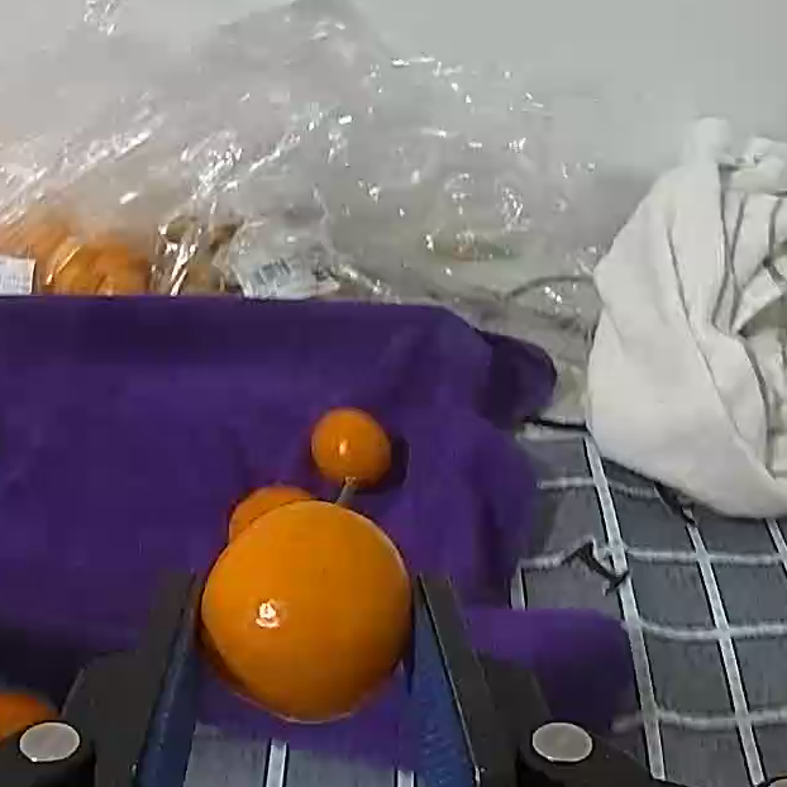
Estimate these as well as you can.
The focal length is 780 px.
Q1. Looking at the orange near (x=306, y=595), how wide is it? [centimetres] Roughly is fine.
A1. Around 3 cm.

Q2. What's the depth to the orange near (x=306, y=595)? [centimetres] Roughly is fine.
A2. Around 10 cm.

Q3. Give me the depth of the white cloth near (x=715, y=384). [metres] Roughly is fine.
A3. Around 0.29 m.

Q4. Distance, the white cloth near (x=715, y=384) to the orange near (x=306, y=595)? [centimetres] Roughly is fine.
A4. Around 25 cm.

